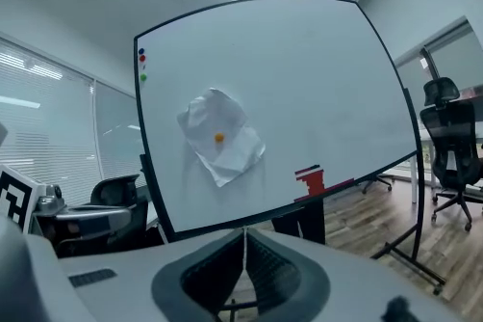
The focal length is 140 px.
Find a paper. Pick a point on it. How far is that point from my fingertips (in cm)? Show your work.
Where the fingertips would meet: at (235, 226), depth ≈ 10.7 cm
Paper: at (214, 114), depth ≈ 46.3 cm
Forward = object depth - fingertip depth = 46.3 - 10.7 = 35.6 cm
Right of the fingertips ≈ -9.5 cm
Down from the fingertips ≈ -19.7 cm
Total distance = sqrt(forward^2 + right^2 + down^2) = sqrt(35.6^2 + (-9.5)^2 + (-19.7)^2) = 41.8 cm
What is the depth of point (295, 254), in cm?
6.2
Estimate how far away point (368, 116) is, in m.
0.462
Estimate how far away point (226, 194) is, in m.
0.474
